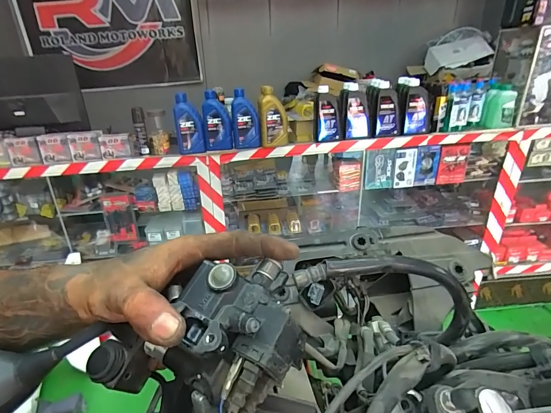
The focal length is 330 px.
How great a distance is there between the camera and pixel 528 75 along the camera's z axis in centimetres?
145.0

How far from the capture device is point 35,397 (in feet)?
4.375

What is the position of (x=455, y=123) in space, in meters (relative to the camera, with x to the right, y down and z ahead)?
(0.760, -0.355, 1.479)

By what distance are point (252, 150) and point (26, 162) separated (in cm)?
93.3

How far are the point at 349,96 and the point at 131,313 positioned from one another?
4.382 feet

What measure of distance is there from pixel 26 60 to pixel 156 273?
1736mm

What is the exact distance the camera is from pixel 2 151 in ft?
4.173

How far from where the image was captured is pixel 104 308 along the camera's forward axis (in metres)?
0.212

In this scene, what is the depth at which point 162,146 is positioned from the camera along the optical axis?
137.6 cm

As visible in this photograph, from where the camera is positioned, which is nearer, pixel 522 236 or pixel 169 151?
pixel 169 151

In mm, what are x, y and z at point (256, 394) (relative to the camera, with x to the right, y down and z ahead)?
(-11, 104, 183)

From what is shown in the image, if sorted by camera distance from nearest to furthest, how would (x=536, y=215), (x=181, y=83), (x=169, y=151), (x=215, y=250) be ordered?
(x=215, y=250) < (x=169, y=151) < (x=536, y=215) < (x=181, y=83)

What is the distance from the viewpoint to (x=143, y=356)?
0.223 metres

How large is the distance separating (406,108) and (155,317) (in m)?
1.458

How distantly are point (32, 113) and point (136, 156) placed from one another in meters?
0.513

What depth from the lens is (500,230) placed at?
1756 mm

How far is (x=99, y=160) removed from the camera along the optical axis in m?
1.337

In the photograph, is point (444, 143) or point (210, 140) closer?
point (210, 140)

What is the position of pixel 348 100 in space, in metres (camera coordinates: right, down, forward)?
(0.290, -0.429, 1.366)

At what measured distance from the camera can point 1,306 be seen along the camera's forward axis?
260 millimetres

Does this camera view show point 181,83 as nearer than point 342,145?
No

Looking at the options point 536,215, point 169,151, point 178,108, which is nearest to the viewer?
point 178,108

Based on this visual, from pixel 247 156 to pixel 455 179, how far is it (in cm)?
96.9
